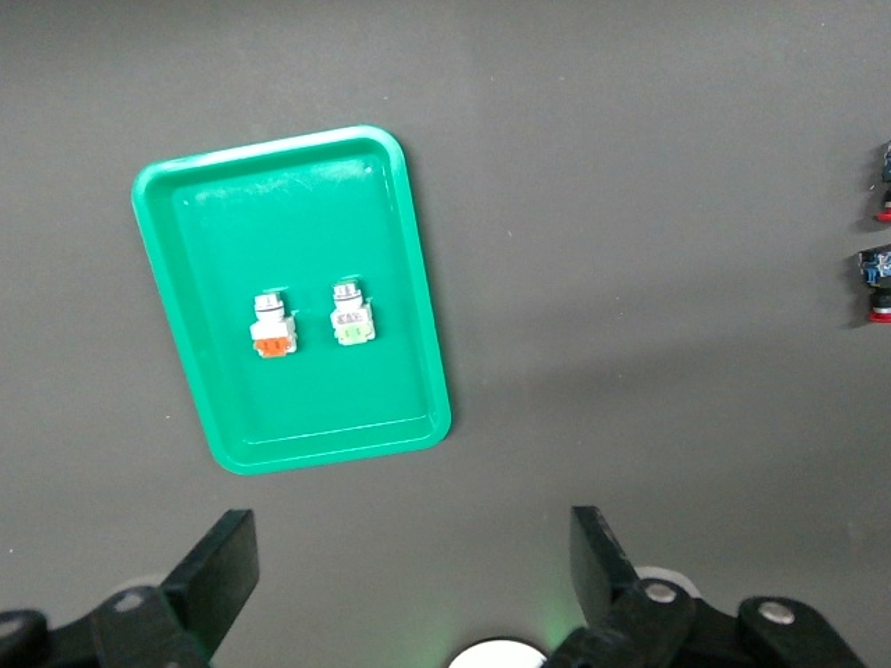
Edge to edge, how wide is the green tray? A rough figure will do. Something like 26 centimetres.
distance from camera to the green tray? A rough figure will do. 54 centimetres, roughly.
